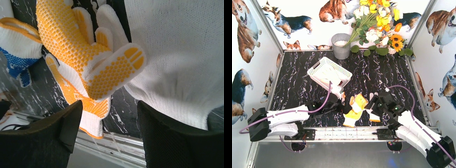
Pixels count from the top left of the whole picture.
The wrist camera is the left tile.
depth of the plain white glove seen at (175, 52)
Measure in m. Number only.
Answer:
0.123
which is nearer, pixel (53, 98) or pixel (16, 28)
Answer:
pixel (16, 28)
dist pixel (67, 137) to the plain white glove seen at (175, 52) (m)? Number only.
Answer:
0.115
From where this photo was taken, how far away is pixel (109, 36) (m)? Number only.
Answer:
0.152
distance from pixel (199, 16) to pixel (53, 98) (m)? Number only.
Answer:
0.329
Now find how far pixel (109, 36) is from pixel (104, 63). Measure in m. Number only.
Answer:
0.038
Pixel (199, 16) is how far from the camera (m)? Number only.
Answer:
0.102
